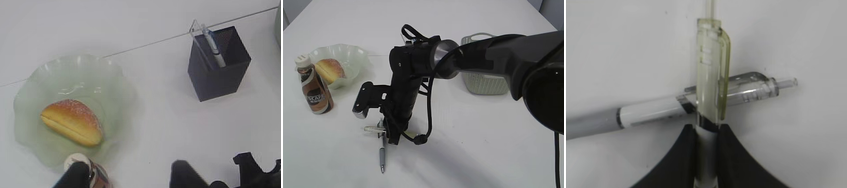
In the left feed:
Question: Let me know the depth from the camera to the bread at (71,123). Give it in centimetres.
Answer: about 54.8 cm

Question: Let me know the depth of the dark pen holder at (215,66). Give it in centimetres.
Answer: about 54.4 cm

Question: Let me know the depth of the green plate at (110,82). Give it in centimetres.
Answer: about 61.5 cm

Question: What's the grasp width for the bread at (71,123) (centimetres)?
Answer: about 6.4 cm

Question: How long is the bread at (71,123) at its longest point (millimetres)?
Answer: about 108 mm

